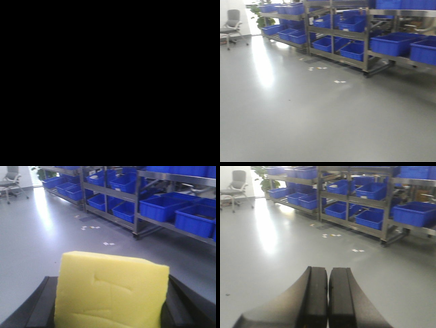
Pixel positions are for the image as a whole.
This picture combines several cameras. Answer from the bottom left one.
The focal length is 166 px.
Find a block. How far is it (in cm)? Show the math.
Location: (111, 290)
Edges: (57, 288), (165, 298)
Size in pixels = √((165 − 57)² + (298 − 288)²) = 108 px
True size ≈ 5.9 cm
Distance = focal length × true size / size in pixels = 166 × 5.9 / 108 = 9.1 cm
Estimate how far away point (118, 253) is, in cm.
197.6
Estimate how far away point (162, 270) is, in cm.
8.9
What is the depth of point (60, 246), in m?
2.147
